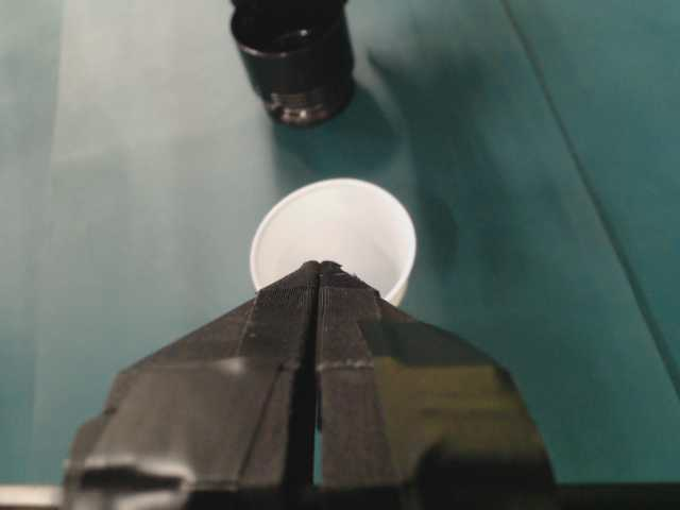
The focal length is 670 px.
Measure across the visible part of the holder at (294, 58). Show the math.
True size ≈ 7.0 cm
Edge pixels: (243, 63), (353, 63)
Apparent size = 353 - 243 = 110 px
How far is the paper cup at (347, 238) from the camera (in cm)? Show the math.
True size ≈ 7.8 cm
Edge pixels: (257, 229), (416, 246)
Apparent size = √((416 - 257)² + (246 - 229)²) = 160 px
Distance = focal length · true size / apparent size = 670 · 7.8 / 160 = 32.7 cm
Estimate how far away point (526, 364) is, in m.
0.341
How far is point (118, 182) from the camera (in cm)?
45.2
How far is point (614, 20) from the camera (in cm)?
45.3
